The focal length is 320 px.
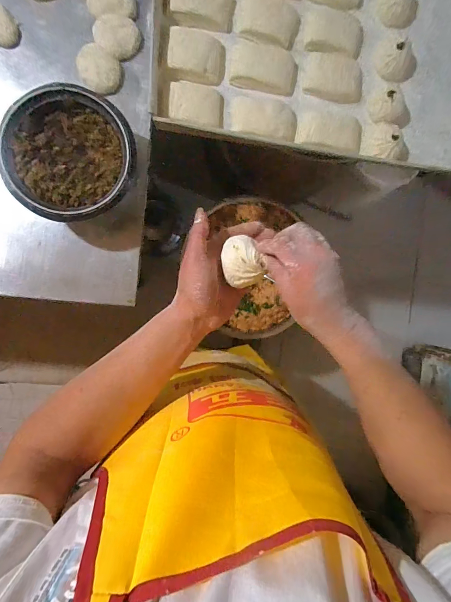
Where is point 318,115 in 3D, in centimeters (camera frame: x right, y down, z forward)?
(16.0, -31.6, 54.9)

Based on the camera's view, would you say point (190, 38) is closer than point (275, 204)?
Yes

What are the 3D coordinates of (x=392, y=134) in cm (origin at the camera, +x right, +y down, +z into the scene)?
(28.6, -28.4, 54.8)

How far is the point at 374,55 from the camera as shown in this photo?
22.41 inches

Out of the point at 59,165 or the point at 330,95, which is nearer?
the point at 59,165

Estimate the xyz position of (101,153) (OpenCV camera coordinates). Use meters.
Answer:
(-0.194, -0.231, 0.502)

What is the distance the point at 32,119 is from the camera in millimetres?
468

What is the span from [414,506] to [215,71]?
2.170ft

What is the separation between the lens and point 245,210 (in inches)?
33.54

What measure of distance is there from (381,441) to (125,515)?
27.1 centimetres

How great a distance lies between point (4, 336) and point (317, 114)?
1341 mm

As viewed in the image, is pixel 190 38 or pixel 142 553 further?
pixel 190 38

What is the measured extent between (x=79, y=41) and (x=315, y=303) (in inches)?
23.61

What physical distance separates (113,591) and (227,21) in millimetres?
735

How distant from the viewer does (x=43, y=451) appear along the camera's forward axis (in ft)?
1.075

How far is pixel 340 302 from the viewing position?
336 mm

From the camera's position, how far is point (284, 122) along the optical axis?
554mm

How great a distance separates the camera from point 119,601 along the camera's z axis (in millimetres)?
182

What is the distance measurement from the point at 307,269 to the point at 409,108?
1.655ft

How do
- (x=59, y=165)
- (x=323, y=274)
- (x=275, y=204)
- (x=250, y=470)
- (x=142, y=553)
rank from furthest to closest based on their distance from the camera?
(x=275, y=204), (x=59, y=165), (x=323, y=274), (x=250, y=470), (x=142, y=553)

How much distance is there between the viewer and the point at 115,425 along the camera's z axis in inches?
14.26

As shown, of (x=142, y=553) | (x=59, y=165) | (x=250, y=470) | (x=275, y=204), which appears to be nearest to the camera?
(x=142, y=553)

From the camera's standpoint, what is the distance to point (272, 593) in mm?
188
